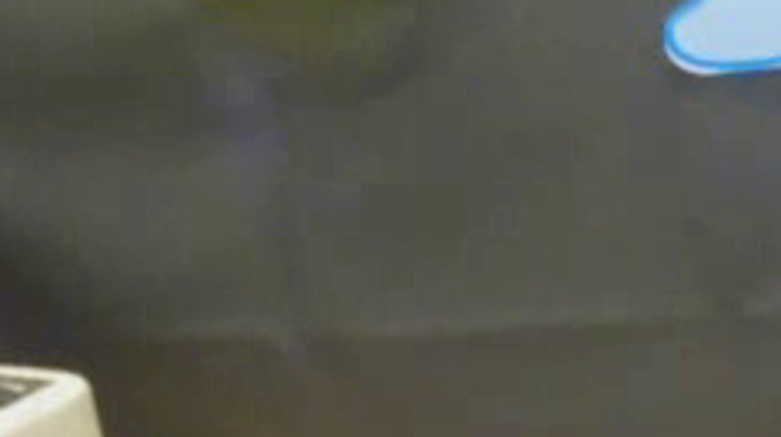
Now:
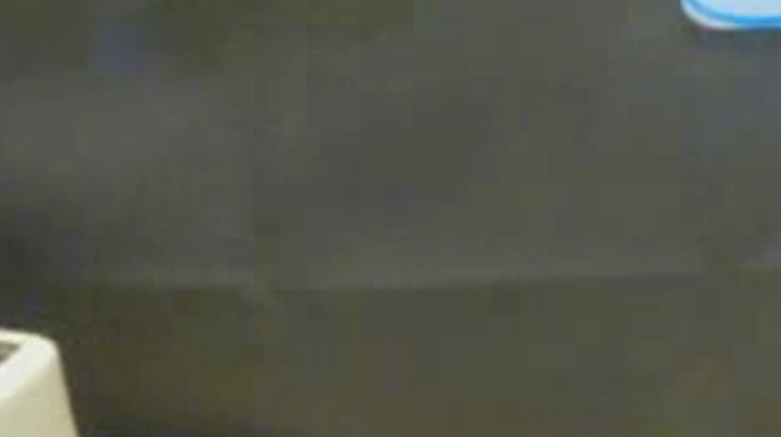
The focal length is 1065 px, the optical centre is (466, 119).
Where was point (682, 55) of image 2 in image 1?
[673, 101]
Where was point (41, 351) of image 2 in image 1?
[73, 385]
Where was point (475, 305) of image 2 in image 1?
[489, 349]
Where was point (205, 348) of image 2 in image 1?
[245, 394]
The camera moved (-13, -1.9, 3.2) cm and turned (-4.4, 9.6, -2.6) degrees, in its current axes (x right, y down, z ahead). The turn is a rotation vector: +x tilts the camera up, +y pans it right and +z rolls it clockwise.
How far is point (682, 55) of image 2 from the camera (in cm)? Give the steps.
Match in image 1: (673, 101)
Lens distortion: too large to triangulate
Depth by eye ≈ 73.2 cm
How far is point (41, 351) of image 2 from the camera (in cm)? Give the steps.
Match in image 1: (73, 385)
Lens distortion: too large to triangulate
Depth by eye ≈ 60.5 cm
